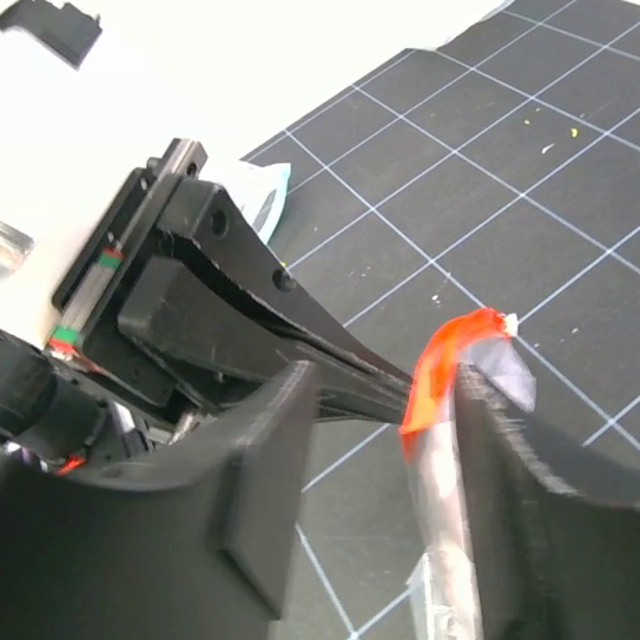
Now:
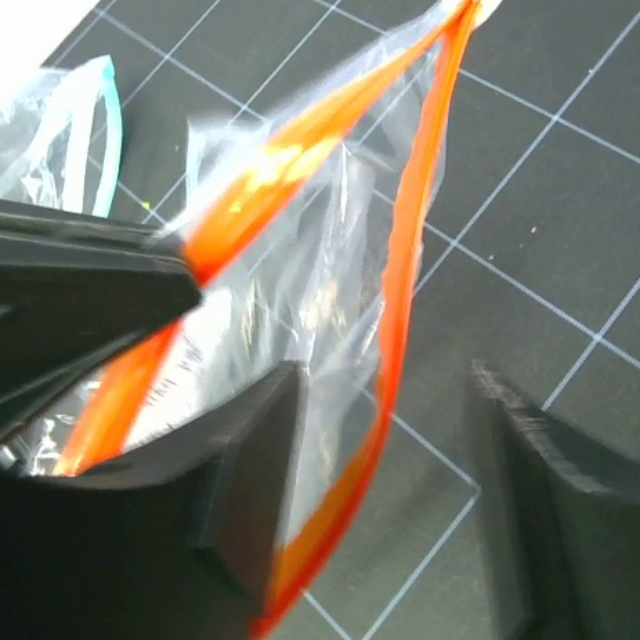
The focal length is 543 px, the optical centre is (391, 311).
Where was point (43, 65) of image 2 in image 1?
[242, 159]
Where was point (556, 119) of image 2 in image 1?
[609, 252]
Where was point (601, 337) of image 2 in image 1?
[615, 422]
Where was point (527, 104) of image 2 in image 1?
[588, 238]
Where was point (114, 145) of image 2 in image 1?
[271, 222]
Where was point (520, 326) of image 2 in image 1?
[548, 402]
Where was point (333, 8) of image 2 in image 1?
[455, 152]
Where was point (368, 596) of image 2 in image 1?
[374, 593]
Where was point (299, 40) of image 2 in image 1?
[424, 170]
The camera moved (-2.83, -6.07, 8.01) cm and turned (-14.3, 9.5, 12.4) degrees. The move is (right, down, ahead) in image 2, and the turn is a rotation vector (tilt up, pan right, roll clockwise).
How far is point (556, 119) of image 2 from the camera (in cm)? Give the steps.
In image 1: (609, 252)
Lens distortion: small
Without the rotation = (609, 252) rotated by (14.3, -9.5, -12.4) degrees = (489, 77)
Disparity in x = 489 - 556 = -67 px
Pixels from centre = 489 - 391 = 98 px
Depth = (focal length * move right - pixels from centre * move ahead) / disparity = (543 * (-2.83) - 98 * 8.01) / (-67) = (-1536.69 - 784.98) / (-67) = -2321.67 / (-67) = 34.7 cm
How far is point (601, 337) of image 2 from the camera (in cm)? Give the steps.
In image 1: (615, 422)
Lens distortion: small
Without the rotation = (615, 422) rotated by (14.3, -9.5, -12.4) degrees = (517, 245)
Disparity in y = 245 - 337 = -92 px
Pixels from centre = 245 - 311 = -66 px
Depth = (focal length * move down - pixels from centre * move ahead) / disparity = (543 * (-6.07) - (-66) * 8.01) / (-92) = (-3296.01 - (-528.66)) / (-92) = -2767.35 / (-92) = 30.1 cm
